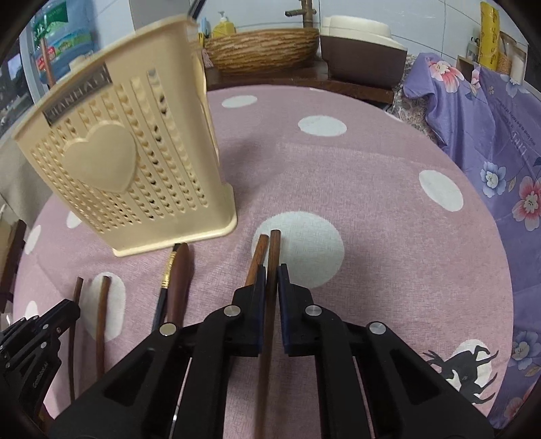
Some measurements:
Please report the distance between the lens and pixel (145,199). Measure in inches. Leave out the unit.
4.8
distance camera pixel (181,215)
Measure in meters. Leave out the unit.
0.143
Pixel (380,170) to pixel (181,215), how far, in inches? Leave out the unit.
8.0
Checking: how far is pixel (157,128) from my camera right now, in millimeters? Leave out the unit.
87
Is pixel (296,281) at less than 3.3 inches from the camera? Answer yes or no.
No.
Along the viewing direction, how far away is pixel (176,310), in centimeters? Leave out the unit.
12.4
